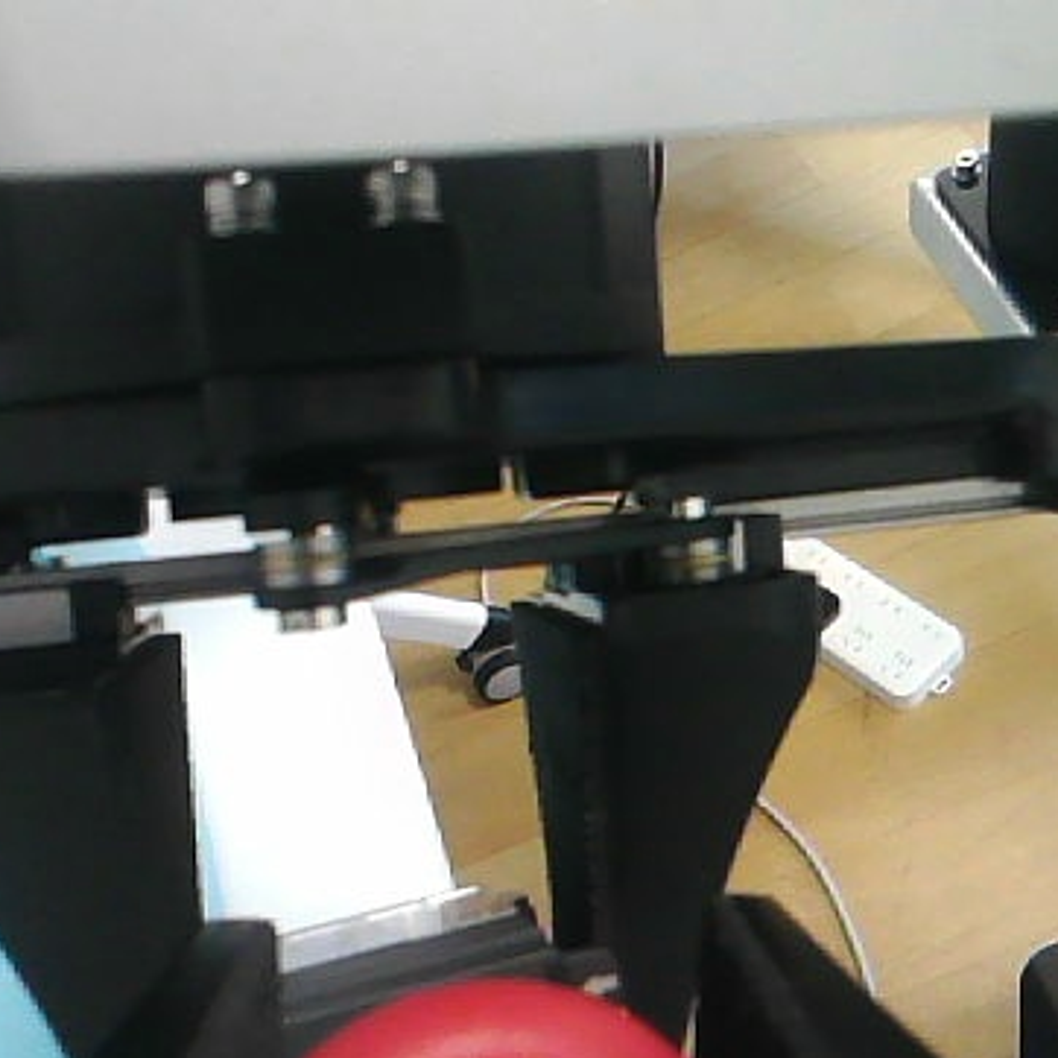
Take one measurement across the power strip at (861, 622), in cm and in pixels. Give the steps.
Real span ≈ 8.7 cm
Opposite edges: (833, 664), (887, 584)
Span in pixels = sqrt((887 - 833)^2 + (664 - 584)^2) = 97 px
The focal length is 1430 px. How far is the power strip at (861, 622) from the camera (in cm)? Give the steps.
Distance = focal length * real span / span in pixels = 1430 * 8.7 / 97 = 128.3 cm
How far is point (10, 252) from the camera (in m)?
0.126
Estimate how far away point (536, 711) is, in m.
0.180
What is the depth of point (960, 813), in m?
1.161
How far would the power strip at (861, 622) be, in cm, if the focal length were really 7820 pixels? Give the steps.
Distance = focal length * real span / span in pixels = 7820 * 8.7 / 97 = 701.4 cm
